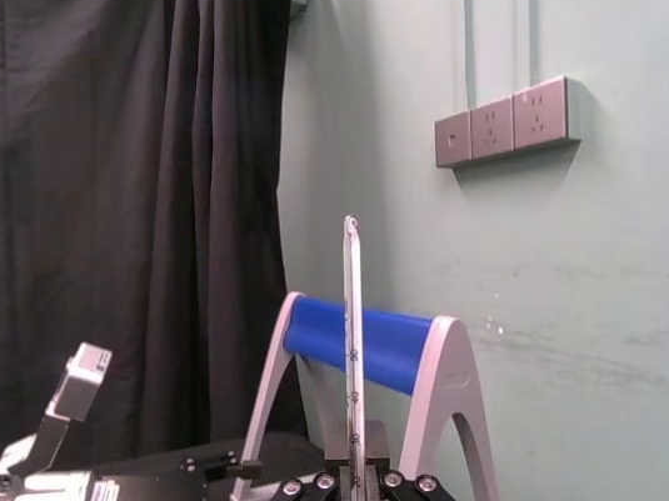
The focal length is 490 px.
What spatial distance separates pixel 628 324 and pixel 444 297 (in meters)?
0.343

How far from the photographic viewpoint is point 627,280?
66.0cm

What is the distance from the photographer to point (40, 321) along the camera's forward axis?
1172 mm

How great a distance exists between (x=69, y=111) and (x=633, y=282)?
1244mm

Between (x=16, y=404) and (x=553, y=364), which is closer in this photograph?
(x=553, y=364)

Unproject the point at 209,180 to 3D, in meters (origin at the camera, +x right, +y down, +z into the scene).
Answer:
(-0.275, -0.154, 1.081)

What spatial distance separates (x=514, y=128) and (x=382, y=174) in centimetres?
38.6

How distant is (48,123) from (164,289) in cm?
52.0

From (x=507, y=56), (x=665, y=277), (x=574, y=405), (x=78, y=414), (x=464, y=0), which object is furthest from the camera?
(x=464, y=0)

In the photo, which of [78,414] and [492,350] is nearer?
[78,414]

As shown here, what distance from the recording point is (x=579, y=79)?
28.12 inches

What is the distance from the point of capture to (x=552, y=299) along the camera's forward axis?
754mm

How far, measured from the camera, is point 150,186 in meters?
1.204

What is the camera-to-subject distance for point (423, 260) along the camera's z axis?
99.7cm

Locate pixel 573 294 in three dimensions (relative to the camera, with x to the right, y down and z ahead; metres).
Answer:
(0.350, 0.064, 0.724)

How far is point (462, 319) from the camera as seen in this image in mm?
909

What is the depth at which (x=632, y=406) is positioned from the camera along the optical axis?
65.3 cm

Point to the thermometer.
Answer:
(352,351)
